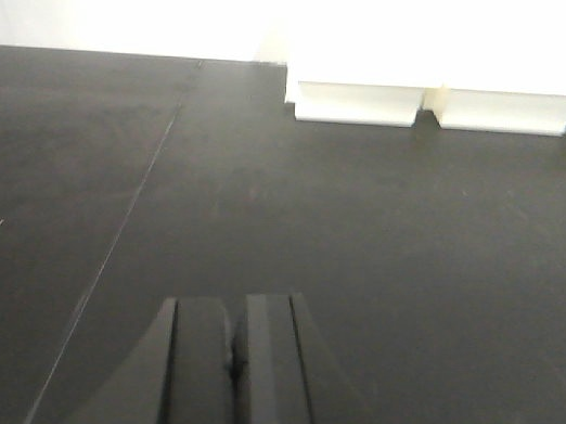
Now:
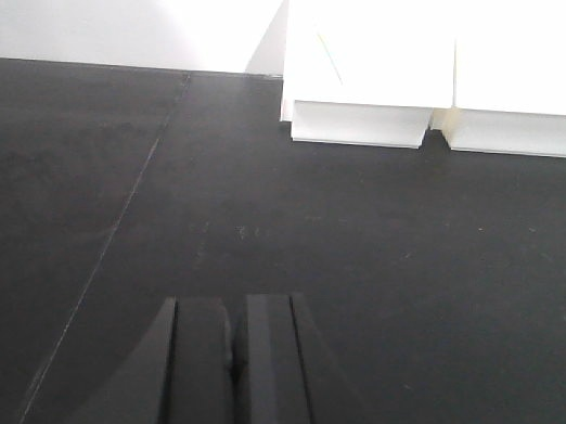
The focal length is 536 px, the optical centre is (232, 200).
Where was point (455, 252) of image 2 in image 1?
[440, 211]
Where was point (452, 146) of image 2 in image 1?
[442, 125]
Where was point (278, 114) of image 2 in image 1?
[282, 96]
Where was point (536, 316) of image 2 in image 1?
[507, 261]
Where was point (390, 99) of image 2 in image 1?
[385, 79]
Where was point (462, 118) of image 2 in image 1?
[451, 98]
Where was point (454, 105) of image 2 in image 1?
[444, 85]
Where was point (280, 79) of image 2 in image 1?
[284, 66]
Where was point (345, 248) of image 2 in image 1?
[342, 207]
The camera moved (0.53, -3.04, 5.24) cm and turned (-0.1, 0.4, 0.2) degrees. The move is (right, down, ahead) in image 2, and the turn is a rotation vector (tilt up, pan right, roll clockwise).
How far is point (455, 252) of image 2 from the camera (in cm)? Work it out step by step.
Same point in image 1: (440, 211)
Lens distortion: small
Corrected for the turn = (440, 211) rotated by (0.1, -0.4, -0.2) degrees = (436, 209)
Parallax in y = 209 - 252 = -43 px
Pixels from centre = 209 - 200 = 9 px
Depth = (focal length * move down - pixels from centre * move ahead) / parallax = (536 * (-3.04) - 9 * 5.24) / (-43) = (-1629.44 - 47.16) / (-43) = -1676.6 / (-43) = 39.0 cm
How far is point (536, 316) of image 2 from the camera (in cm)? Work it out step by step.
Same point in image 1: (507, 261)
Lens distortion: small
Corrected for the turn = (507, 261) rotated by (0.1, -0.4, -0.2) degrees = (502, 259)
Parallax in y = 259 - 316 = -57 px
Pixels from centre = 259 - 200 = 59 px
Depth = (focal length * move down - pixels from centre * move ahead) / parallax = (536 * (-3.04) - 59 * 5.24) / (-57) = (-1629.44 - 309.16) / (-57) = -1938.6 / (-57) = 34.0 cm
